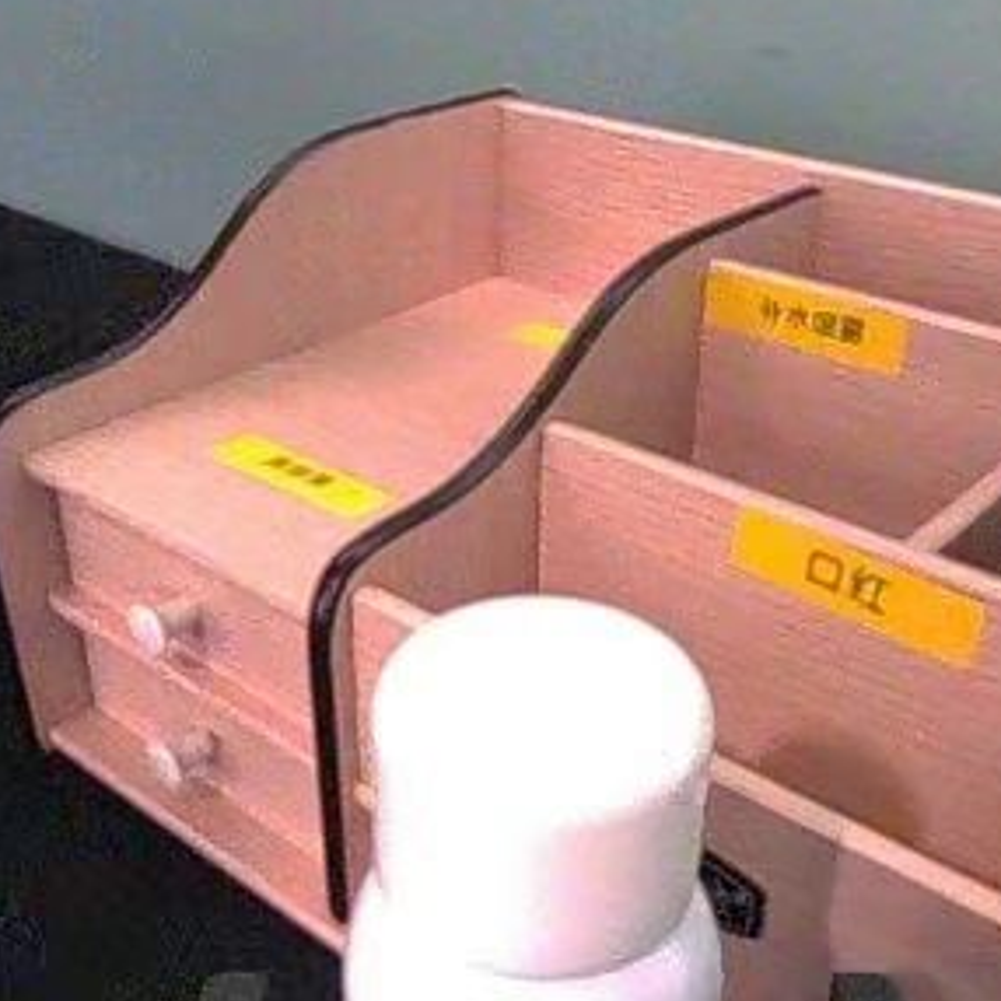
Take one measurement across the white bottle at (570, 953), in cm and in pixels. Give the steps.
Actual size ~ 4.1 cm
Edge pixels: (346, 960), (720, 949)
Size in pixels = sqrt((720 - 346)**2 + (960 - 949)**2) = 374 px
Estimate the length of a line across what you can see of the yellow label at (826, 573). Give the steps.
Actual size ~ 4.8 cm
Edge pixels: (737, 535), (978, 638)
Size in pixels = sqrt((978 - 737)**2 + (638 - 535)**2) = 262 px
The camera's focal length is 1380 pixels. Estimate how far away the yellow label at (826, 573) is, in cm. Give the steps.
Depth = focal length * actual size / size in pixels = 1380 * 4.8 / 262 = 25.3 cm
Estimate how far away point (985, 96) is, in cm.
39.7
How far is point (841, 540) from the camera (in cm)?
24.9
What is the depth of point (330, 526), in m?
0.30
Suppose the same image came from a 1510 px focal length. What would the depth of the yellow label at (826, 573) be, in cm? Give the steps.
Depth = focal length * actual size / size in pixels = 1510 * 4.8 / 262 = 27.7 cm
